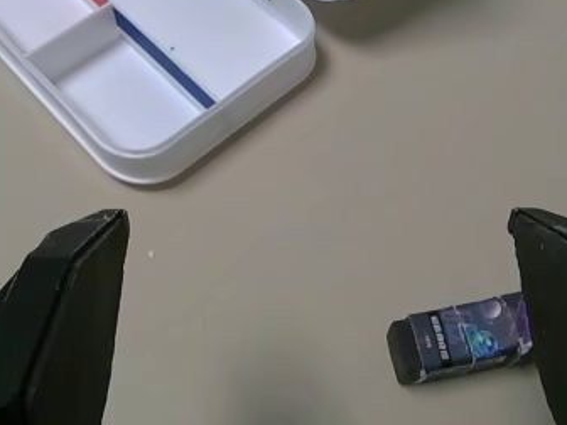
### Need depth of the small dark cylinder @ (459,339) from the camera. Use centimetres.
Approximately 17.5 cm.

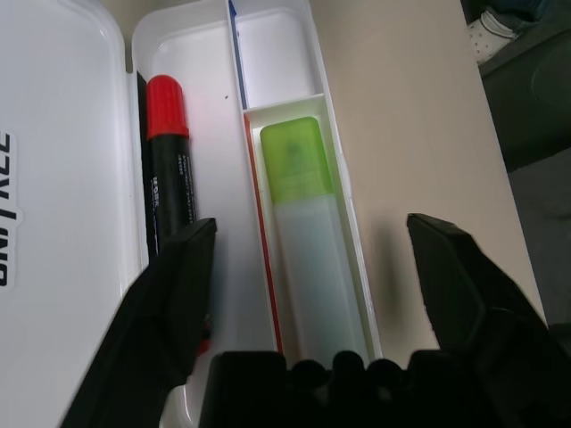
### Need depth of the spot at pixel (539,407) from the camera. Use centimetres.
Approximately 6.3 cm.

